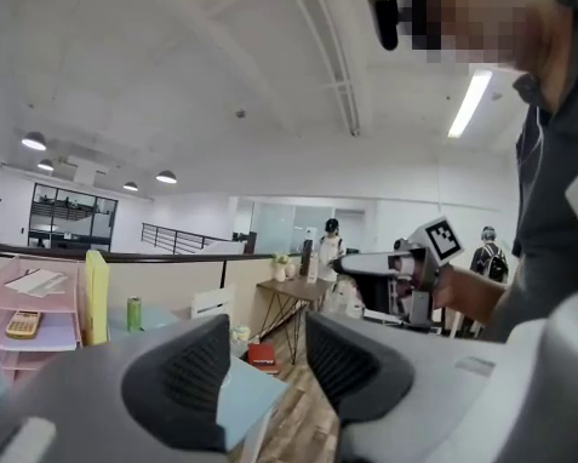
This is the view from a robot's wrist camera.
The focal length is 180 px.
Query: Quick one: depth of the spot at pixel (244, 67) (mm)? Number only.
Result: 1972
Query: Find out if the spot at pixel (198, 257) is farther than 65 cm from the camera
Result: Yes
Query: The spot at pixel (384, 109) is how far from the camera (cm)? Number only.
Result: 269.9
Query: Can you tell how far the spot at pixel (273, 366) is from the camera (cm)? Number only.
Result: 95.2
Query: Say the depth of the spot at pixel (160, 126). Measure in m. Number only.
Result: 3.362
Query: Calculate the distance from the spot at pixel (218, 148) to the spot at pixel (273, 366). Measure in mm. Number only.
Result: 5198
